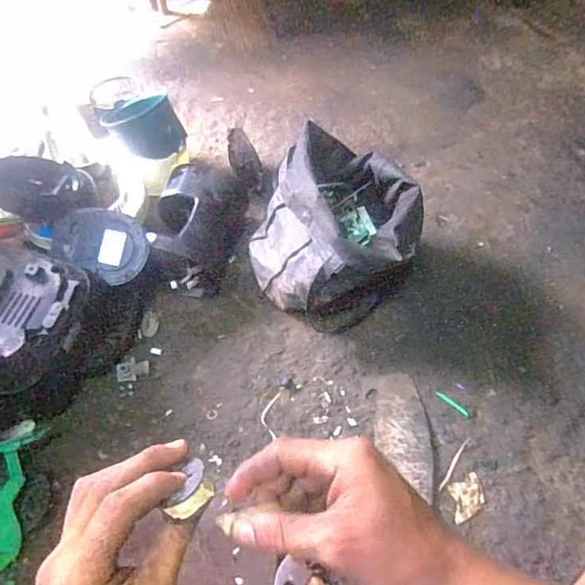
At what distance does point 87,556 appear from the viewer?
25.3 centimetres

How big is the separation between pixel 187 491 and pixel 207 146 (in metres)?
1.19

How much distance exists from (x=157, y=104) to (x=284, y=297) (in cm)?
54.0

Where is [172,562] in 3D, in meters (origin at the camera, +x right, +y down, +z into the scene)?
(-0.069, 0.156, 0.282)

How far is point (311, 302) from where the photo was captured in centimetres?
91.7

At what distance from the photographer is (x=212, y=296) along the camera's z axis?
1057 mm

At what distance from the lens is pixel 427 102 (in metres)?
1.44

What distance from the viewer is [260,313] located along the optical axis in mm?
1030

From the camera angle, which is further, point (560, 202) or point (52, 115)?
point (52, 115)

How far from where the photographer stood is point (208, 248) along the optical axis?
104.7 centimetres

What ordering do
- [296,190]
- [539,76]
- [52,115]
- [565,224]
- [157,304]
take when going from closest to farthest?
[296,190]
[157,304]
[565,224]
[52,115]
[539,76]

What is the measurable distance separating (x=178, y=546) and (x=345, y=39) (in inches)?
67.02

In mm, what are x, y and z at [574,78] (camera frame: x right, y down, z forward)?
(846, -642, 1447)

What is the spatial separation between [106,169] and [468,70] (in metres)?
1.16

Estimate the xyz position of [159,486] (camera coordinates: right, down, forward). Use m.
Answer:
(-0.076, 0.111, 0.279)

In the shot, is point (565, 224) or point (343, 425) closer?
point (343, 425)

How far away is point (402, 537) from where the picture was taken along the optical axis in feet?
0.84

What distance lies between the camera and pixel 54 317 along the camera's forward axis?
777mm

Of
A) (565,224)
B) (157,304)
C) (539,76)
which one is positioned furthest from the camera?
(539,76)

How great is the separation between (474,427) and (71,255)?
2.685ft

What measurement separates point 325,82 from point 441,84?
0.36m

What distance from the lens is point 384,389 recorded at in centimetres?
93.2

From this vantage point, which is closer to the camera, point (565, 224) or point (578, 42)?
point (565, 224)
